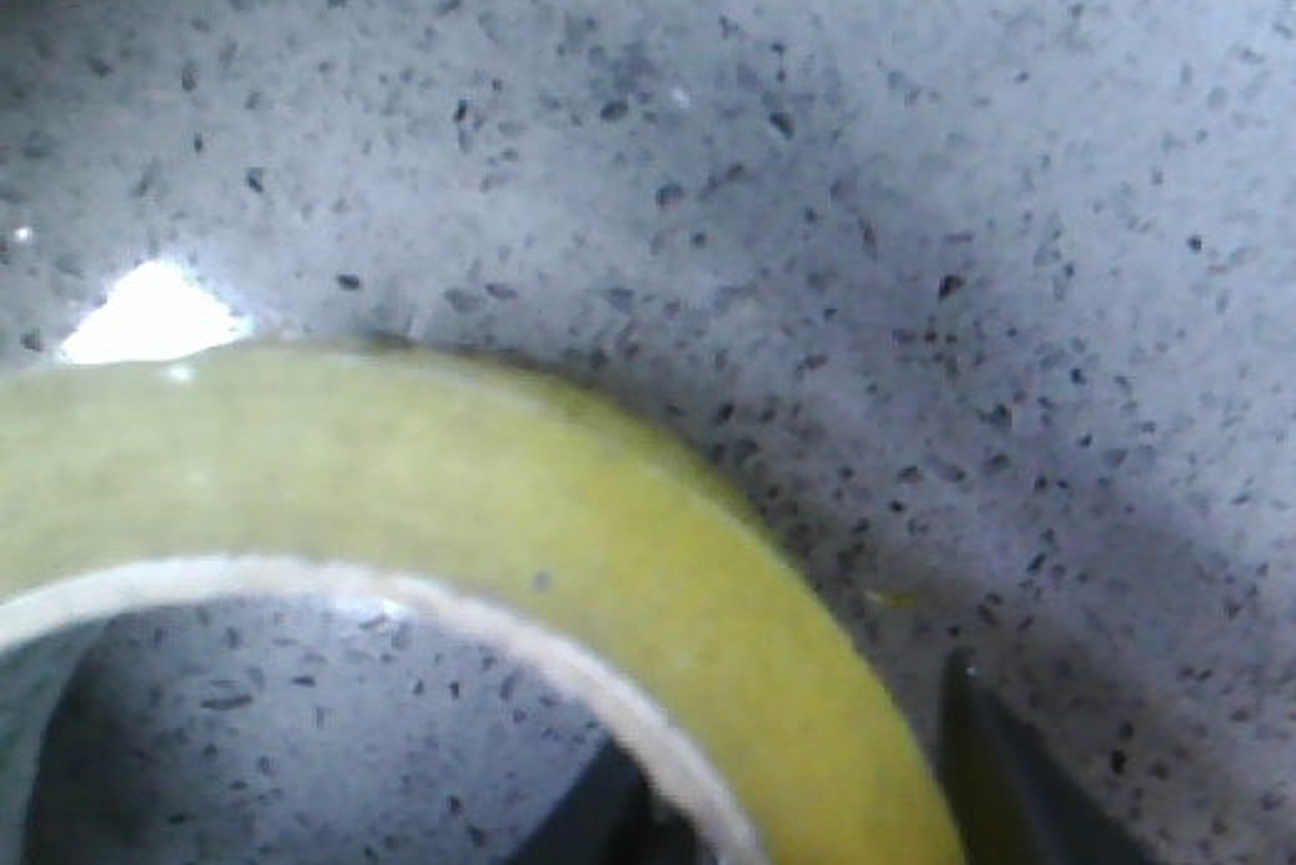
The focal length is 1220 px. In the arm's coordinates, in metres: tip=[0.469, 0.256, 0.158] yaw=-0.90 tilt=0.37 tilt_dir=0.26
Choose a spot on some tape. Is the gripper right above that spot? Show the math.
Tape: pixel (489, 499)
Spot straight below the gripper: (821, 796)
Offset right in the image ≈ -0.027 m
Offset up in the image ≈ 0.030 m
Image right, in the arm's axes = (cos(yaw), sin(yaw)) = (cos(-0.90), sin(-0.90)) = (0.622, -0.783)
Image up, in the arm's axes = (-sin(yaw), cos(yaw)) = (0.783, 0.622)
Move = offset right × image right + offset up × image up = -0.027 × (0.622, -0.783) + 0.030 × (0.783, 0.622) = (0.007, 0.040) m
New position = tip + move = (0.469, 0.256) + (0.007, 0.040) = (0.476, 0.296) m
Length of the move = √(0.007² + 0.040²) = 0.041 m
Lined up (within 0.02 m)? 0.041 ≥ 0.02, so no
